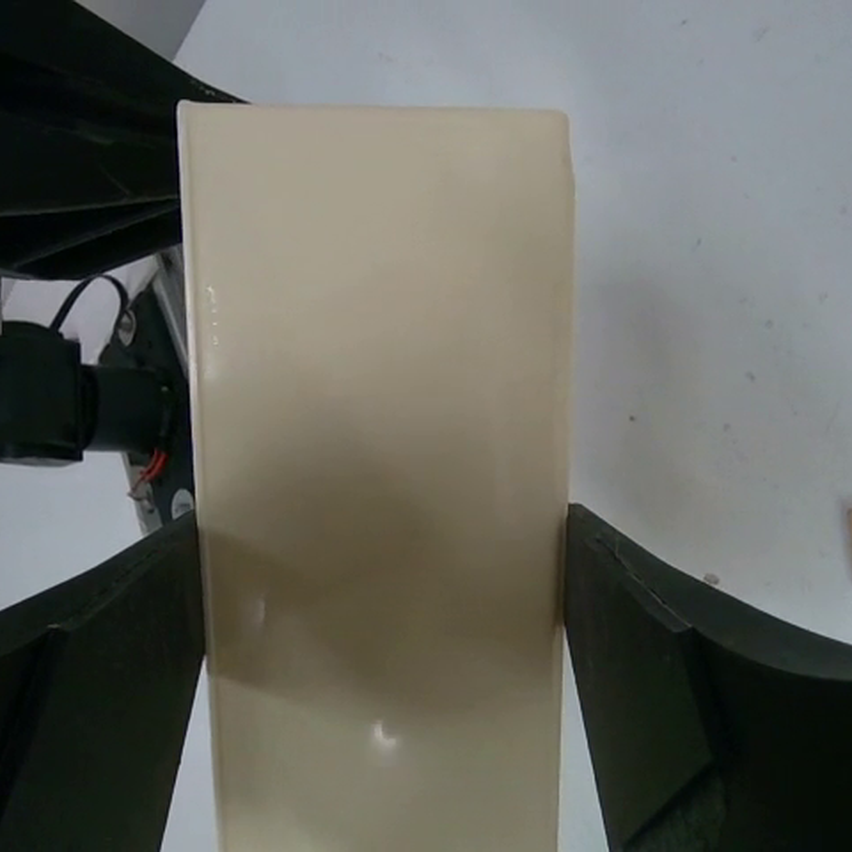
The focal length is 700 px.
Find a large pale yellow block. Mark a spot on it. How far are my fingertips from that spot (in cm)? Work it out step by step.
Where the fingertips would meet: at (388, 522), depth ≈ 14.9 cm
Large pale yellow block: at (380, 252), depth ≈ 12.9 cm
Forward = object depth − fingertip depth = 12.9 − 14.9 = -2.0 cm
Right of the fingertips ≈ -0.1 cm
Down from the fingertips ≈ -5.2 cm
Distance = √(forward² + right² + down²) = √((-2.0)² + (-0.1)² + (-5.2)²) = 5.6 cm
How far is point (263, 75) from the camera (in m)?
0.469
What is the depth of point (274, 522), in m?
0.134
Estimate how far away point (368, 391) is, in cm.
13.2
